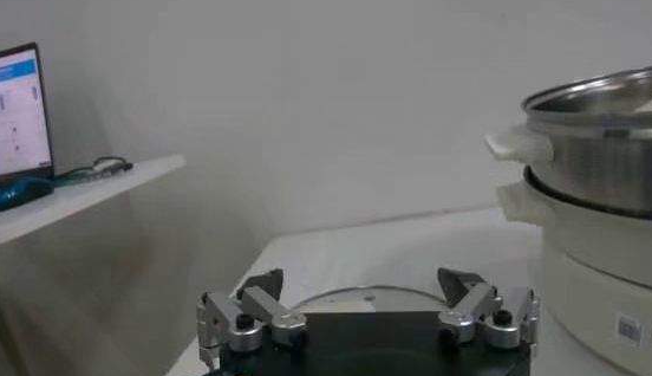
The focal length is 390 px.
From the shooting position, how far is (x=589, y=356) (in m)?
0.332

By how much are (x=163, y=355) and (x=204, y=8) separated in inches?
31.03

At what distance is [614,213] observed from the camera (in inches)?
10.43

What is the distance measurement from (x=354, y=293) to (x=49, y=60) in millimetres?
764

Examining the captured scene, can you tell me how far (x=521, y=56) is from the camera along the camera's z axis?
623mm

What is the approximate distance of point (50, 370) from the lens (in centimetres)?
104.0

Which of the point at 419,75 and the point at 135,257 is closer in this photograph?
the point at 419,75

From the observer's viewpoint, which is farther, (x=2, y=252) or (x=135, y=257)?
(x=2, y=252)

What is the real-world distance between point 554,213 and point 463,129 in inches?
14.76

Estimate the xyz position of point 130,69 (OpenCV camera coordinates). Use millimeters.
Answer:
(-379, -230, 762)

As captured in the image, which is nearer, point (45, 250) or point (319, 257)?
point (319, 257)

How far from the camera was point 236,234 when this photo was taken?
0.822m

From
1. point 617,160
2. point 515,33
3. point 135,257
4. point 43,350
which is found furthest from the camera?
point 43,350

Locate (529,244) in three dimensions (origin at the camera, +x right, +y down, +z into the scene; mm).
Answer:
(293, 81, 544)

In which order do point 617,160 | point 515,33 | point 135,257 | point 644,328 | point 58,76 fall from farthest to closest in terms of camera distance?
point 135,257 → point 58,76 → point 515,33 → point 644,328 → point 617,160

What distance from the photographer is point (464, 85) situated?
25.77 inches

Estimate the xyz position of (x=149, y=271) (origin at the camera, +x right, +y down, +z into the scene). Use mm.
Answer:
(-398, 188, 891)

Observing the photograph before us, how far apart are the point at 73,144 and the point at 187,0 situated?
39.7cm

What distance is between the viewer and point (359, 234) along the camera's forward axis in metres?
0.712

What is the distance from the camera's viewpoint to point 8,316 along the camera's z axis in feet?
3.325

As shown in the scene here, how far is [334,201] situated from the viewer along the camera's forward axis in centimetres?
76.1

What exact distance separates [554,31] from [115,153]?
0.855 meters

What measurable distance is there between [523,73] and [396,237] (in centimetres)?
34.7
